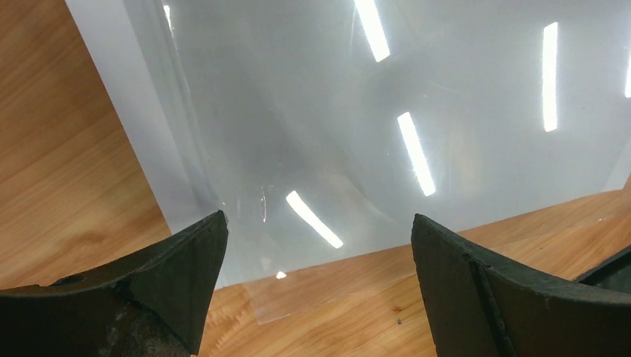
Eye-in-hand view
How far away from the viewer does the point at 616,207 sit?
around 24.3 centimeters
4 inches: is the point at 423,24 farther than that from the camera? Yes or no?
yes
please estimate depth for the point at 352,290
around 21.7 centimeters
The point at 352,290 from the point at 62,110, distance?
around 18.6 centimeters
